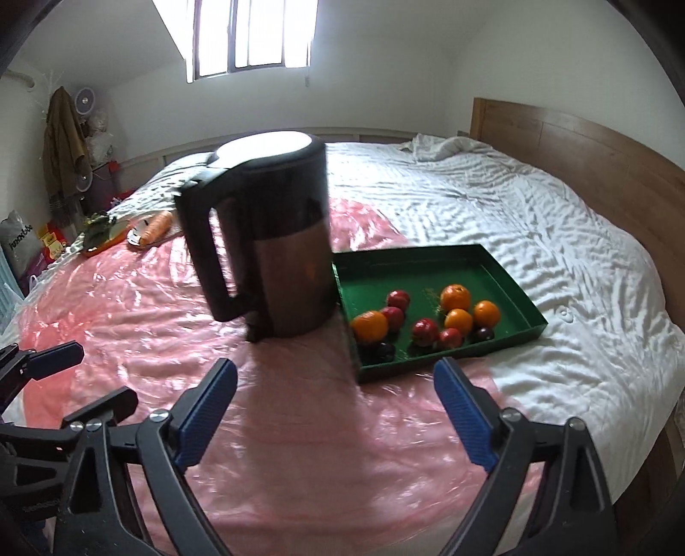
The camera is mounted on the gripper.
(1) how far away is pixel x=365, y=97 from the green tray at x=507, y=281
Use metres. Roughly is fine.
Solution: Approx. 1.91 metres
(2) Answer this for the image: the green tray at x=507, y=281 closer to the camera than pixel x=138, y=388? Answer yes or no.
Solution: No
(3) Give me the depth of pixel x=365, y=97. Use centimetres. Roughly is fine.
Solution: Approx. 164 centimetres
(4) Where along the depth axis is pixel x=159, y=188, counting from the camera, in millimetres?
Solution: Approx. 830 millimetres
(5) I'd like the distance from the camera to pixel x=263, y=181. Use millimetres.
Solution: Approx. 208 millimetres
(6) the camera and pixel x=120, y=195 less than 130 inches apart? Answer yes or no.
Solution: Yes
